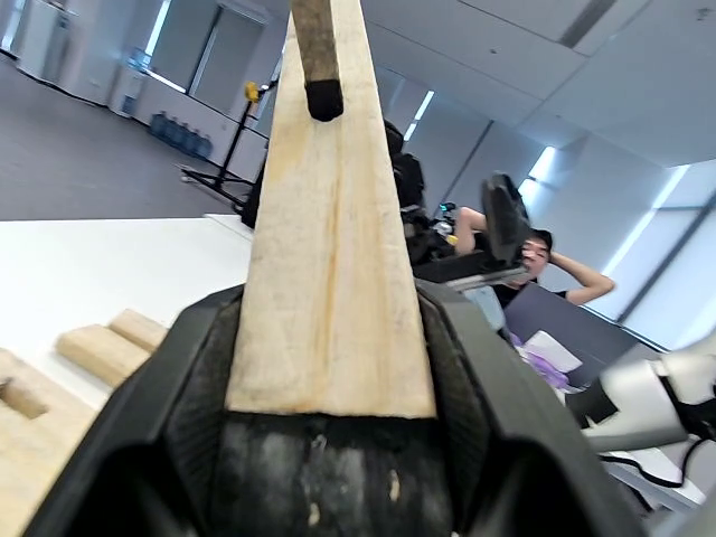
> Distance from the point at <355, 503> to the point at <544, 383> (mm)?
Straight line: 38 millimeters.
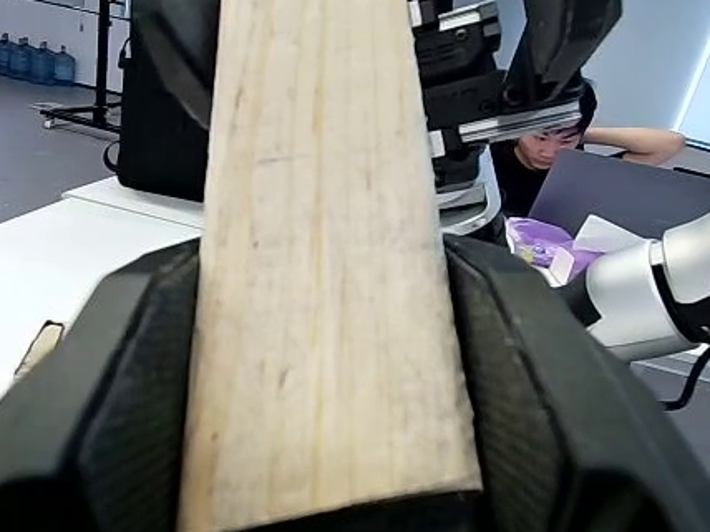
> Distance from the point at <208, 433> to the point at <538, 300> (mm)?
Straight line: 49 millimeters.
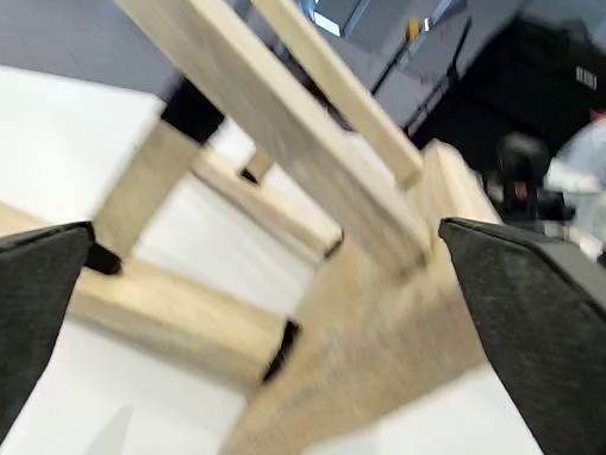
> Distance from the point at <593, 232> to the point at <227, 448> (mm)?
Straight line: 433 millimeters.
